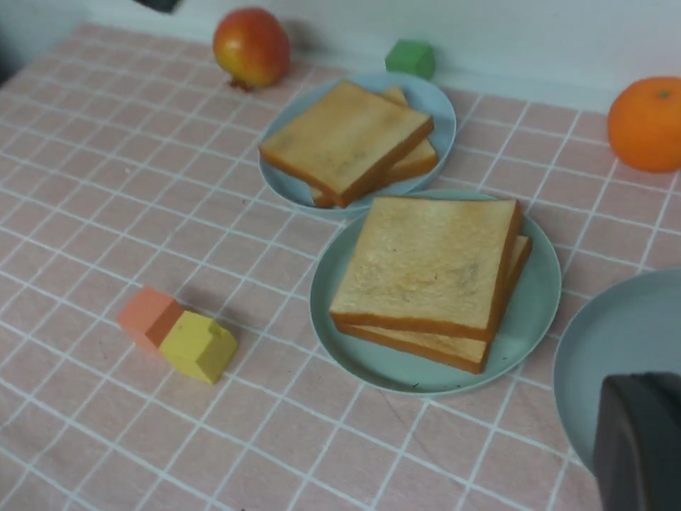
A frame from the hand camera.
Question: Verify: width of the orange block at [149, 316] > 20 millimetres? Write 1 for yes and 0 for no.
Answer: 1

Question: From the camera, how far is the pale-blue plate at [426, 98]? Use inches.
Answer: About 23.9 inches from the camera.

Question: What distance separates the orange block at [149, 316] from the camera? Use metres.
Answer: Roughly 0.486 metres from the viewpoint.

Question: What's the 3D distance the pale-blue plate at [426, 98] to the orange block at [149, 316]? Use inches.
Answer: It comes to 12.5 inches.

